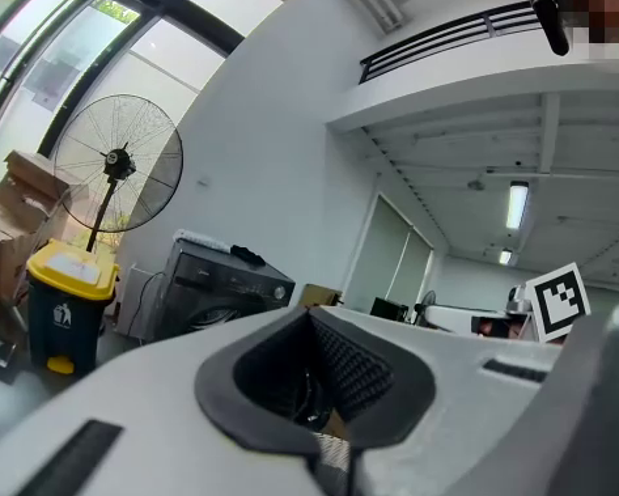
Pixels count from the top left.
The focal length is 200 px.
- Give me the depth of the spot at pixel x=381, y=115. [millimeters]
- 1411 mm
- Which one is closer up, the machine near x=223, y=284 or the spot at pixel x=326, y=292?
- the machine near x=223, y=284
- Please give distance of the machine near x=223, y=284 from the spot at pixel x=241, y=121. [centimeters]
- 126 cm
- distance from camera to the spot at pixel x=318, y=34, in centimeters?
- 141 cm
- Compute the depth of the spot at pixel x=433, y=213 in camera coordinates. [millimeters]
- 3495 mm
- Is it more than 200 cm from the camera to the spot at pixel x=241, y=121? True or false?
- false
